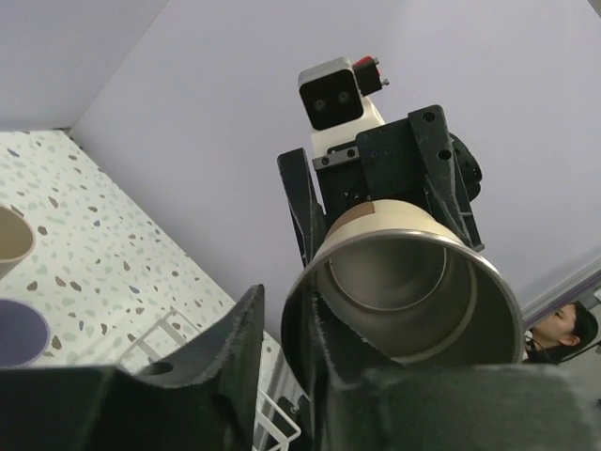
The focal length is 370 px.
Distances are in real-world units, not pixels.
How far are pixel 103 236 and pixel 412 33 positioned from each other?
27.99 inches

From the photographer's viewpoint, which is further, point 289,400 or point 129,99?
point 129,99

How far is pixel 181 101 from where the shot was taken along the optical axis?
2.675 ft

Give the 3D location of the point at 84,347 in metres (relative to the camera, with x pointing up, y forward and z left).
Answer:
(-0.166, 0.508, 0.312)

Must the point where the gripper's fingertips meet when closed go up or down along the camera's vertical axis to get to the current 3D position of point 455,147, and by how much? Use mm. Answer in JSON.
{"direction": "up", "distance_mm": 96}

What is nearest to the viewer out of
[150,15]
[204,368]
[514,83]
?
[204,368]

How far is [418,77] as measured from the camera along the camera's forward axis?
0.730m

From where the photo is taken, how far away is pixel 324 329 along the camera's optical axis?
3.73 inches

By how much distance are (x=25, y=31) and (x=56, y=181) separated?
0.826 feet

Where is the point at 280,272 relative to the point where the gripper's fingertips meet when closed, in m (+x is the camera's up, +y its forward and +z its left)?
(-0.081, 0.742, 0.055)

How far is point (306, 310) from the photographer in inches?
4.72

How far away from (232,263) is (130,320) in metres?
0.325

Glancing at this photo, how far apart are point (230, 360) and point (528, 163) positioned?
0.830 meters

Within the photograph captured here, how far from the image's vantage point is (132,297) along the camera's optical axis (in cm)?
63.9

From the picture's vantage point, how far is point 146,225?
810 millimetres

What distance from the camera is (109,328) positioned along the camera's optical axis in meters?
0.561

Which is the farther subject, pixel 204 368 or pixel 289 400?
pixel 289 400

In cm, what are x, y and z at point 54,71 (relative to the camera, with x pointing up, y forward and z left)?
(29.0, 67.0, 46.6)

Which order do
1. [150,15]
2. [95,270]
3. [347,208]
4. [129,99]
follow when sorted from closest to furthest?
[347,208] → [95,270] → [150,15] → [129,99]

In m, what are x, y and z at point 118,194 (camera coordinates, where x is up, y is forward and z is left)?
(0.074, 0.806, 0.416)

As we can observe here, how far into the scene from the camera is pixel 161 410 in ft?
0.133

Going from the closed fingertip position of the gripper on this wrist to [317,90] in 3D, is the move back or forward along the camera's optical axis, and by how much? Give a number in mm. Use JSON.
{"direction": "forward", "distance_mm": 120}

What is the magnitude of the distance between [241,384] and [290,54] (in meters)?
0.790

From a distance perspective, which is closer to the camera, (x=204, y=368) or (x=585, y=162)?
(x=204, y=368)

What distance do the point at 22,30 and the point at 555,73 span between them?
0.919 m

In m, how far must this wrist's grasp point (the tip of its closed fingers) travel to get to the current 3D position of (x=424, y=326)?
0.064

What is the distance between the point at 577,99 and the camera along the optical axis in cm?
69.7
